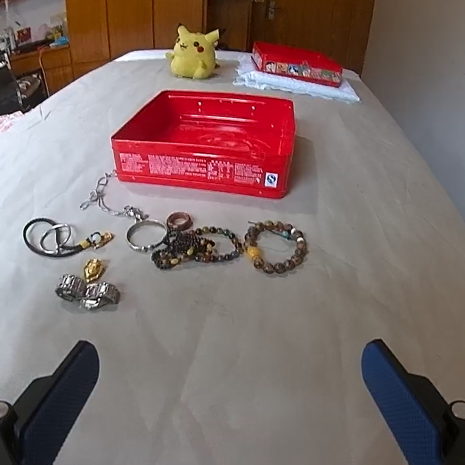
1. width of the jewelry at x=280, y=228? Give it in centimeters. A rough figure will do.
approximately 7 centimetres
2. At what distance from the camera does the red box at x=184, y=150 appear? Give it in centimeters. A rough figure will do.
approximately 38 centimetres
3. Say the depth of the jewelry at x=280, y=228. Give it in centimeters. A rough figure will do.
approximately 37 centimetres
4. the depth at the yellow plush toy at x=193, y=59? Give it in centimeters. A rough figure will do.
approximately 74 centimetres
